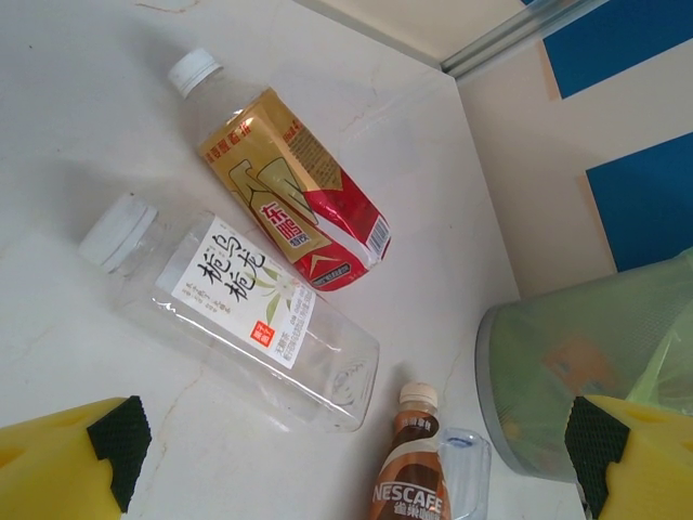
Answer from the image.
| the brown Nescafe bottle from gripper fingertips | 0.242 m |
